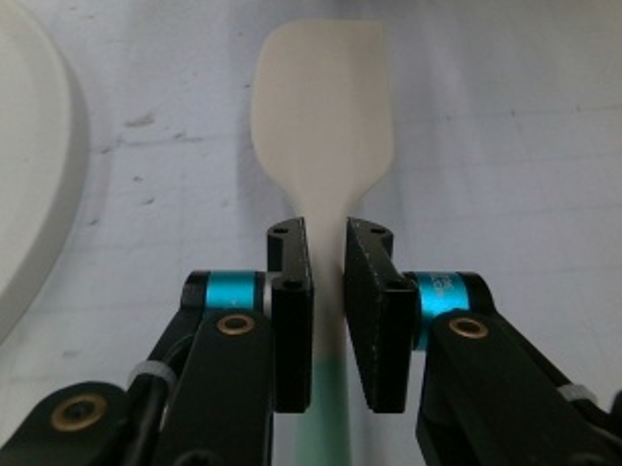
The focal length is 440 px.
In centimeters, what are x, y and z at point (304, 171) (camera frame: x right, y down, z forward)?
(-0.2, -1.7, 12.0)

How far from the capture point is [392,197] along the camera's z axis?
0.15 meters

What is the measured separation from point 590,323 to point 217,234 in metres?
0.12

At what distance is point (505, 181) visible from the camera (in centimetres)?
15.4

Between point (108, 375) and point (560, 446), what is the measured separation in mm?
113

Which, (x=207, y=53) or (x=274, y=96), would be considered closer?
(x=274, y=96)

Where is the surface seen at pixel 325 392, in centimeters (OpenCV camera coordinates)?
(0.3, 3.3, 9.1)

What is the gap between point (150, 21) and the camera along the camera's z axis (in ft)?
0.61

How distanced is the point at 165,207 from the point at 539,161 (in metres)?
0.13

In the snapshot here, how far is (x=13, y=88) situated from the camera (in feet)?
0.49

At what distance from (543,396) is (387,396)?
0.095ft

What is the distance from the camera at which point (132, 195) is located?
146 millimetres

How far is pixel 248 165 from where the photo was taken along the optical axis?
0.504 ft

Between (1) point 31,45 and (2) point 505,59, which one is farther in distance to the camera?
(2) point 505,59

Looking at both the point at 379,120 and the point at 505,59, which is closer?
the point at 379,120

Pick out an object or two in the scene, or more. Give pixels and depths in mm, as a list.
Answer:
- spatula [323, 102]: 133 mm

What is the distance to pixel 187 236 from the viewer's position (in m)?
0.14

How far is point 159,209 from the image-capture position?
144 millimetres
